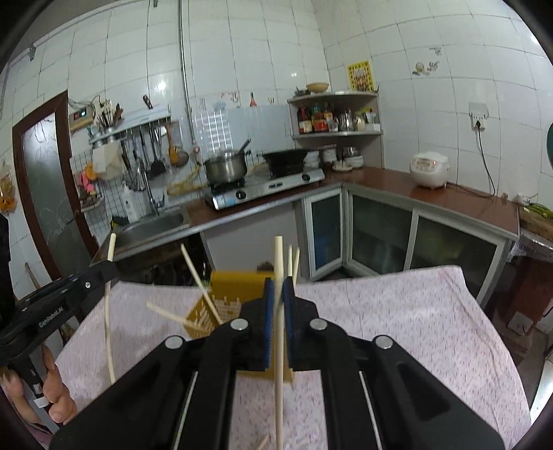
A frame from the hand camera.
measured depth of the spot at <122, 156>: 107 centimeters
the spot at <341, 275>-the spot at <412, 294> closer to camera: The spot at <412, 294>
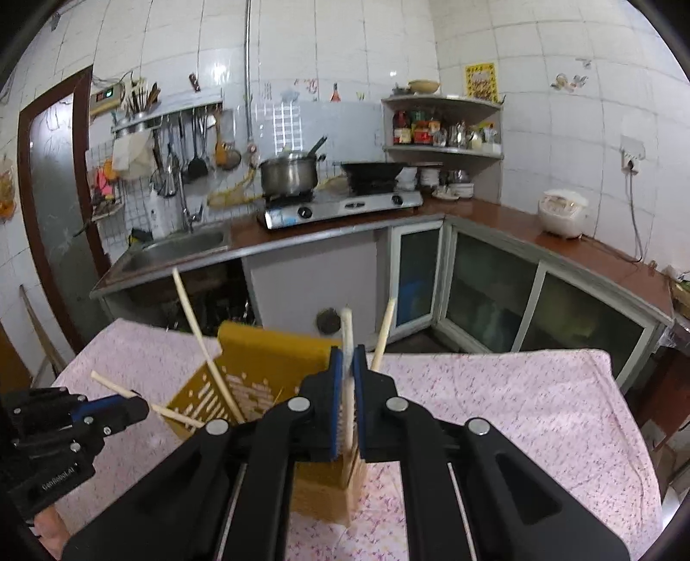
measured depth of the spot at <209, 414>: 21 centimeters
